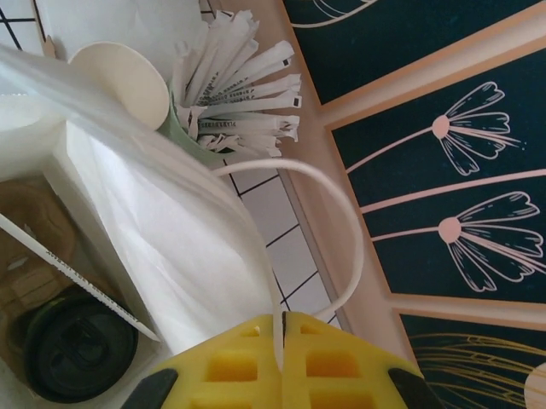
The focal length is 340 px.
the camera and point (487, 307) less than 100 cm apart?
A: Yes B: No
A

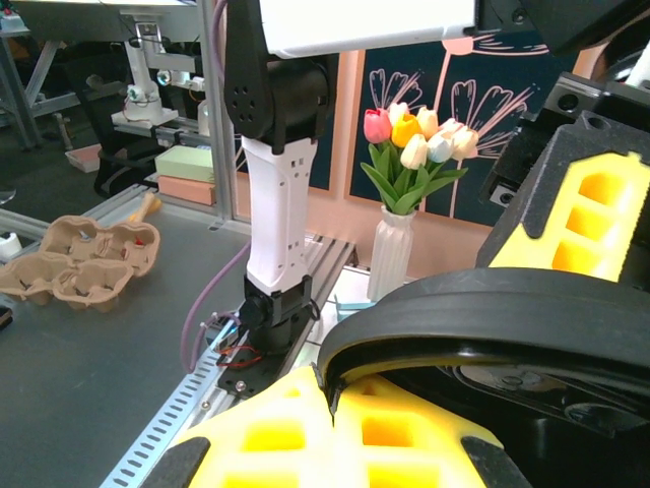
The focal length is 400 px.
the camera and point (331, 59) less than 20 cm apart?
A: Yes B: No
B

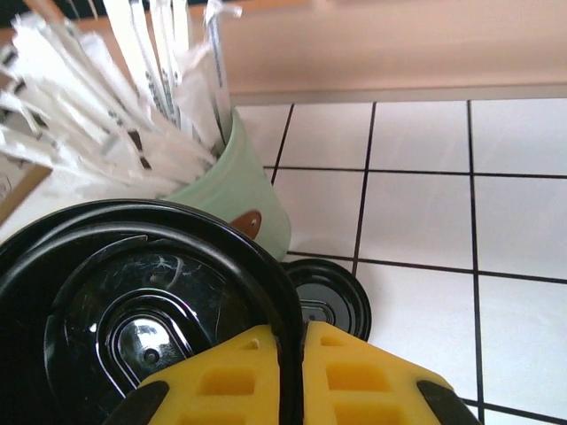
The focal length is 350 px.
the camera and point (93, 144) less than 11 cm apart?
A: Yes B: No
B

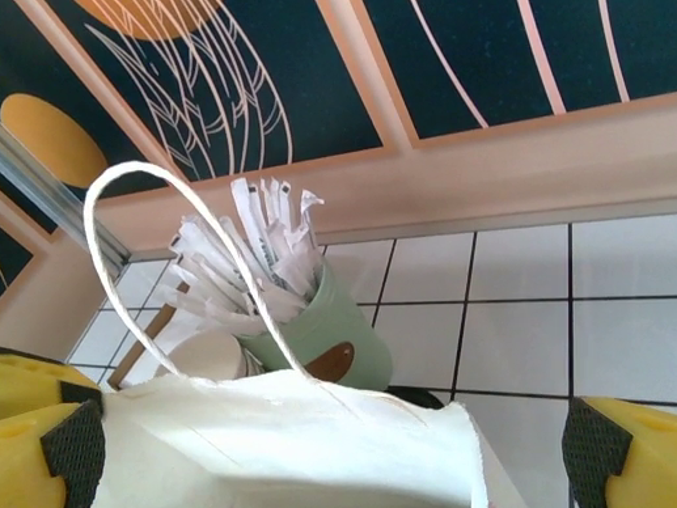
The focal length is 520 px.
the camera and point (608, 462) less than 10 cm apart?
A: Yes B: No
A

